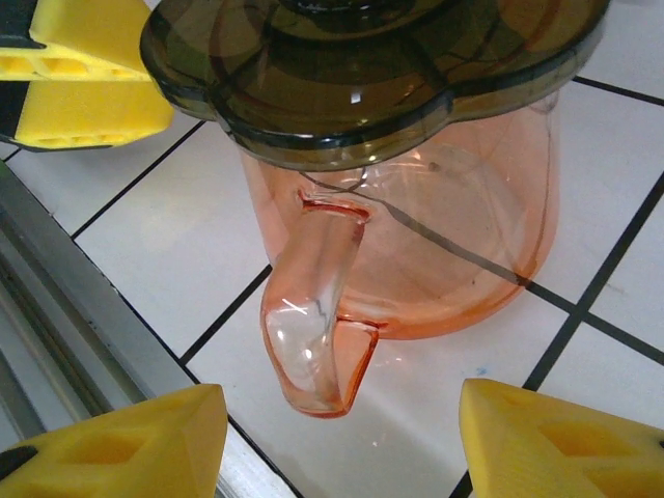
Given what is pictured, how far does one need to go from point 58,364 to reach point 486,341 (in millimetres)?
166

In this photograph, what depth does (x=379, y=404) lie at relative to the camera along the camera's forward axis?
131 millimetres

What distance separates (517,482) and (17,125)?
209 mm

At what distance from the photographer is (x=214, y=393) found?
0.086 m

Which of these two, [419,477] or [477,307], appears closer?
[419,477]

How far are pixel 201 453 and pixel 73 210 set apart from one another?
184 mm

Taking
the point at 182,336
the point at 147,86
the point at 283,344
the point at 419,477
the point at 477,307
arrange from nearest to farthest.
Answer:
the point at 283,344, the point at 419,477, the point at 477,307, the point at 182,336, the point at 147,86

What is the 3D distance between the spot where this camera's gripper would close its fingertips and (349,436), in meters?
0.042

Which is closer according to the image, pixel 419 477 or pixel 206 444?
pixel 206 444

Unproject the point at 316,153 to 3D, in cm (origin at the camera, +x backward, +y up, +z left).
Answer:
(-6.5, 1.6, 0.2)

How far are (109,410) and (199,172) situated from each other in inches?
4.48

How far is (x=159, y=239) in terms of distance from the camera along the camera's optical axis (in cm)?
18.9

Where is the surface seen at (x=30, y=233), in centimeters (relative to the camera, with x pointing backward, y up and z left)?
(-21.1, 1.0, 15.7)

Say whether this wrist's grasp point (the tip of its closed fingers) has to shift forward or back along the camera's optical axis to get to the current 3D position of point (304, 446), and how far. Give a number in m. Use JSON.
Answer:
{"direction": "forward", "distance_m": 0.036}

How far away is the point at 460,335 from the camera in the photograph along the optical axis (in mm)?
136

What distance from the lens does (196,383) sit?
0.148 m

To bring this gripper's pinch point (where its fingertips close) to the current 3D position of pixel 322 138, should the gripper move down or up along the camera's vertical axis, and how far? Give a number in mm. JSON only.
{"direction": "up", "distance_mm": 52}

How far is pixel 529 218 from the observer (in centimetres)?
15.1

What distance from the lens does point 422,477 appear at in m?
0.118

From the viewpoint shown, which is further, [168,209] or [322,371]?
[168,209]

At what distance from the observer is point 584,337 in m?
0.127

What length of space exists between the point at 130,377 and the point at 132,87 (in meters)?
0.123

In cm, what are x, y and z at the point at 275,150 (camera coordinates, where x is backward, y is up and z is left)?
(-6.8, 1.7, 0.9)

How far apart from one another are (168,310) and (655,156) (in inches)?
7.80

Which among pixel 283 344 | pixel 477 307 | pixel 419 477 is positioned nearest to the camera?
pixel 283 344

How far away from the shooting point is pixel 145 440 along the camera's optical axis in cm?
6.8

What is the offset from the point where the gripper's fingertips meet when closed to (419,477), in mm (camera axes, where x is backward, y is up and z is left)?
(-25, -31, -23)
